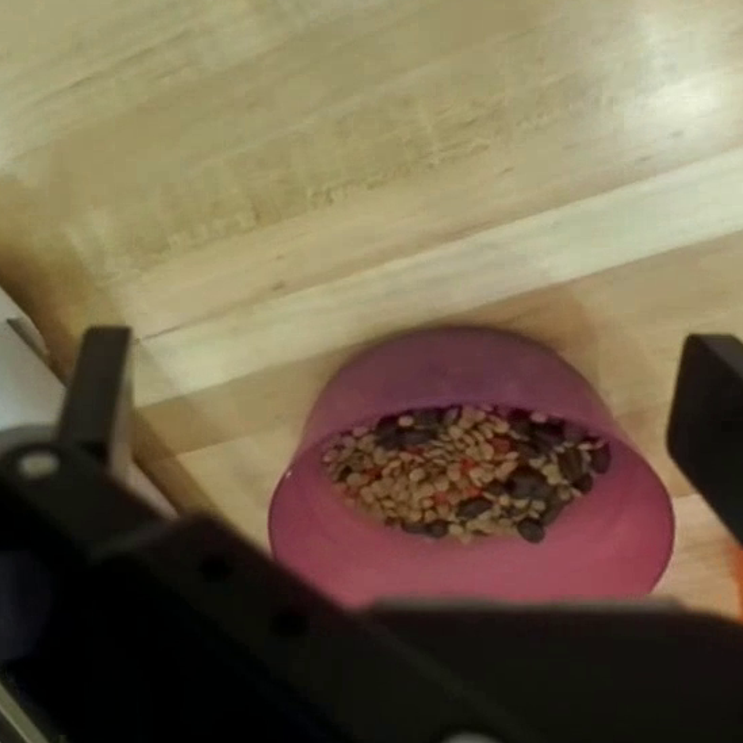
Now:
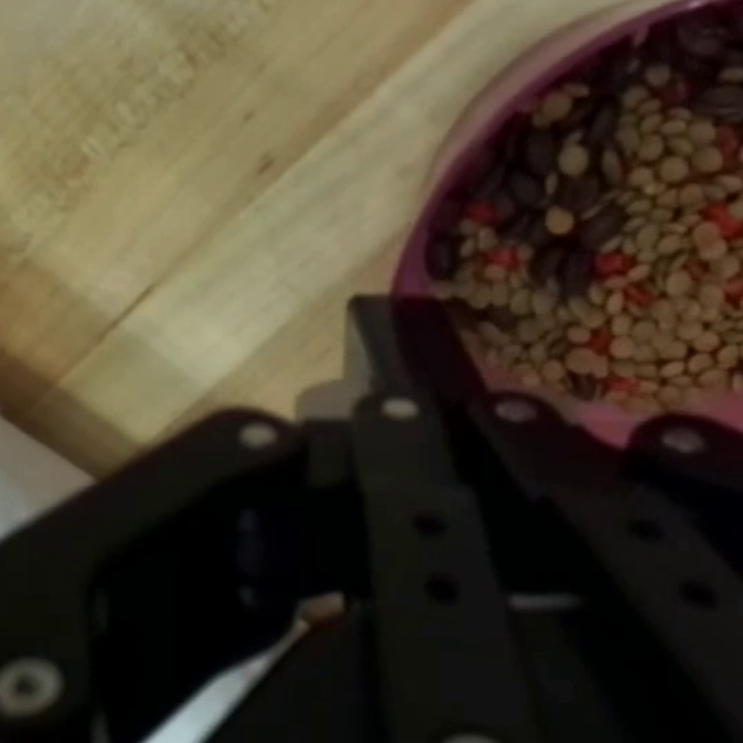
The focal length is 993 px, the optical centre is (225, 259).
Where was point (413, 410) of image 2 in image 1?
on the gripper
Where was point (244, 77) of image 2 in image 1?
[286, 237]
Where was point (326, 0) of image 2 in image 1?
[354, 215]
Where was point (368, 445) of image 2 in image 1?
on the gripper
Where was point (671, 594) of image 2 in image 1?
on the gripper
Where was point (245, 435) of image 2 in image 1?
on the gripper
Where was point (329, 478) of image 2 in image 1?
on the gripper
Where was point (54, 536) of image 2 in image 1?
on the gripper
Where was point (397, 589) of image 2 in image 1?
on the gripper
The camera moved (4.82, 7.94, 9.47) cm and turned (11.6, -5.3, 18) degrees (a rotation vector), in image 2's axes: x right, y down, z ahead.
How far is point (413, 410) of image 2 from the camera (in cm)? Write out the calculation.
Same point in image 1: it moves with the camera, so can't triangulate
Estimated depth ≈ 12.7 cm
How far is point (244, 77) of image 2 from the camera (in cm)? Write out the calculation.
Same point in image 1: (286, 237)
Lens distortion: small
Without the rotation = (286, 237) rotated by (-11.6, 5.3, -18) degrees = (401, 405)
Shift in y = 405 - 77 = 328 px
Pixels from centre = 405 - 259 = 146 px
Depth = (focal length · move down - pixels from centre · move ahead) / shift = (993 · 7.94 - 146 · 9.47) / 328 = (7884.42 - 1382.62) / 328 = 6501.8 / 328 = 19.8 cm
